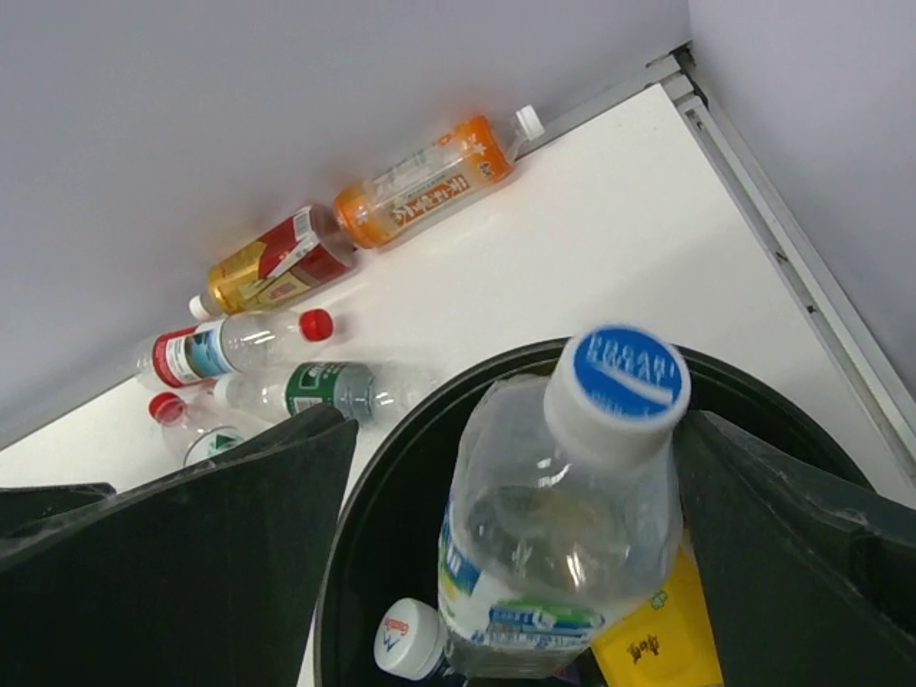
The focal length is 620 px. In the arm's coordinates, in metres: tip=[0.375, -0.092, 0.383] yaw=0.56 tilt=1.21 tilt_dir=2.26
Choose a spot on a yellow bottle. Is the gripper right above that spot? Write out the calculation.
Yellow bottle: pixel (653, 651)
Spot straight below the gripper: (672, 503)
Offset right in the picture: about 0.014 m, ignoring height (the point only appears left of the landing spot because of the viewpoint)
Offset up in the picture: about -0.069 m
Picture right, in the arm's axes = (cos(yaw), sin(yaw)) = (cos(0.56), sin(0.56)) = (0.847, 0.531)
Picture up, in the arm's axes = (-sin(yaw), cos(yaw)) = (-0.531, 0.847)
Move = offset right * picture right + offset up * picture up = 0.014 * (0.847, 0.531) + (-0.069) * (-0.531, 0.847) = (0.048, -0.051) m
Target = tip + move = (0.375, -0.092) + (0.048, -0.051) = (0.423, -0.143) m
Distance to move = sqrt(0.048^2 + (-0.051)^2) = 0.070 m
Lined up (within 0.02 m)? 0.070 >= 0.02, so no
